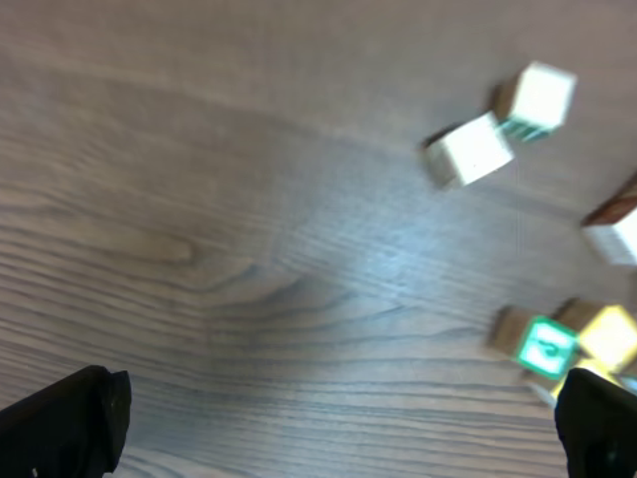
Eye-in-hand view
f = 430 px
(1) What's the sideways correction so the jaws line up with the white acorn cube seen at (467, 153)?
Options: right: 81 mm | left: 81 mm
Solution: right: 81 mm
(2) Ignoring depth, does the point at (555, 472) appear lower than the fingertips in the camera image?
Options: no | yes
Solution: yes
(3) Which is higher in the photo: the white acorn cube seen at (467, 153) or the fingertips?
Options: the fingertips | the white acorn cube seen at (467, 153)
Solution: the white acorn cube seen at (467, 153)
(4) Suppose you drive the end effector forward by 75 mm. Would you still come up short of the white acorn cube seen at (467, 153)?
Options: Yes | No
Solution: Yes
